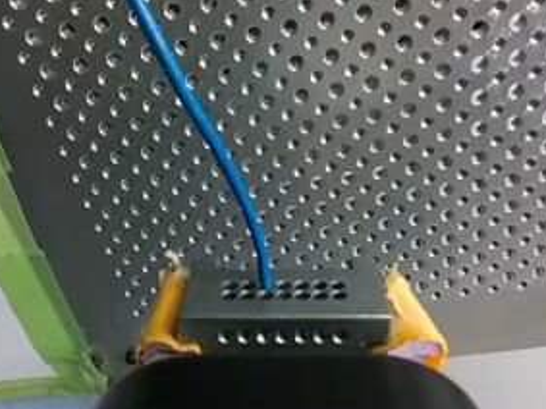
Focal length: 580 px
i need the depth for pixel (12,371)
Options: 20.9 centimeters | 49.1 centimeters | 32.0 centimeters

49.1 centimeters

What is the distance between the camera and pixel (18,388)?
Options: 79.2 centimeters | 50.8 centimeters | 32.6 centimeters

50.8 centimeters

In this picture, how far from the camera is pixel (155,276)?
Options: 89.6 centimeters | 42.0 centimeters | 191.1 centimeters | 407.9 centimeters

42.0 centimeters

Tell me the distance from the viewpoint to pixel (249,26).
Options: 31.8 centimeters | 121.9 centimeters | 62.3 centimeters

31.8 centimeters

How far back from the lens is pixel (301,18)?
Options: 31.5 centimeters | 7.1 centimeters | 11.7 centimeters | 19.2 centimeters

31.5 centimeters

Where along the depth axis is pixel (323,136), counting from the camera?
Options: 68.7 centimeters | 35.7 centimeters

35.7 centimeters

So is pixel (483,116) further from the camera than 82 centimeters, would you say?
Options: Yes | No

No

